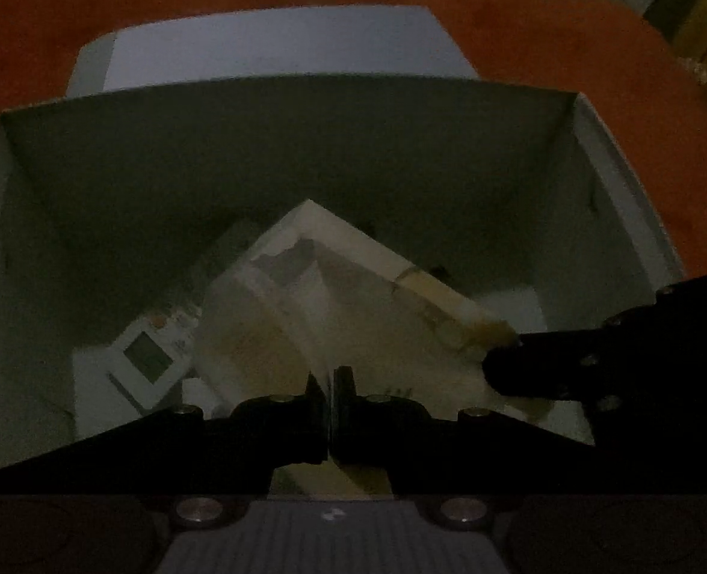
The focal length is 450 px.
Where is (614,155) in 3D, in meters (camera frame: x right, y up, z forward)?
(0.157, 0.077, 0.229)

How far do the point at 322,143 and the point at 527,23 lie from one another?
47.6 cm

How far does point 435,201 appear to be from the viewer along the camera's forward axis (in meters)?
0.318

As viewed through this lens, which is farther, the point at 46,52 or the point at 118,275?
the point at 46,52

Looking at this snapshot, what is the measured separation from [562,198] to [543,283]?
0.213 ft

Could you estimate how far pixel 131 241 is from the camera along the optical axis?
26.8 cm

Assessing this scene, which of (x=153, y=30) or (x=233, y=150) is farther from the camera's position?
(x=153, y=30)

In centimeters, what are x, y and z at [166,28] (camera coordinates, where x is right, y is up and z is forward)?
(-19.1, 26.5, 37.8)

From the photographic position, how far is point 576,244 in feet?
0.904

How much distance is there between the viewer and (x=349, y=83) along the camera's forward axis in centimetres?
20.4

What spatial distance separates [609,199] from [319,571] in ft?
0.869

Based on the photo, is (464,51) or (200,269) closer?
(200,269)

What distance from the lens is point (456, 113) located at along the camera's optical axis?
0.787ft

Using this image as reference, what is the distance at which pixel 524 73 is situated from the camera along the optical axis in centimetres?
45.5

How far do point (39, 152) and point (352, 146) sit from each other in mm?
173

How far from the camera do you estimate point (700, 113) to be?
21.80 inches

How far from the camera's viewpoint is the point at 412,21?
43.1cm

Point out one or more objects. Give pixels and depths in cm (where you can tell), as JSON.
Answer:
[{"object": "small screen", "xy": [150, 354], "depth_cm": 24.0}, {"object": "grey lid", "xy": [277, 48], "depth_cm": 37.8}, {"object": "crumpled cream-coloured paper package", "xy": [337, 288]}]
